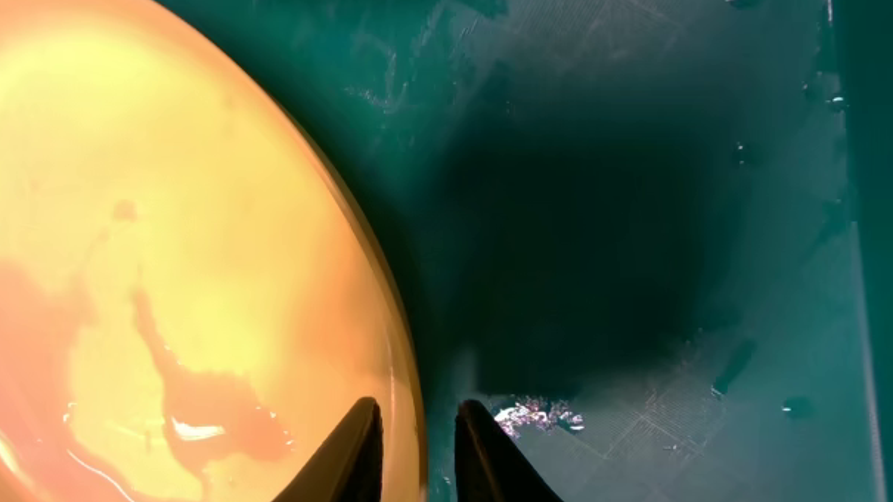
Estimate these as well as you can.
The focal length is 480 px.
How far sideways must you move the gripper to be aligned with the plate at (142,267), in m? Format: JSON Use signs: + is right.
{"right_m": -0.067}

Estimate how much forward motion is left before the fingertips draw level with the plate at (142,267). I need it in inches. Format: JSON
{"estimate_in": 1.3}

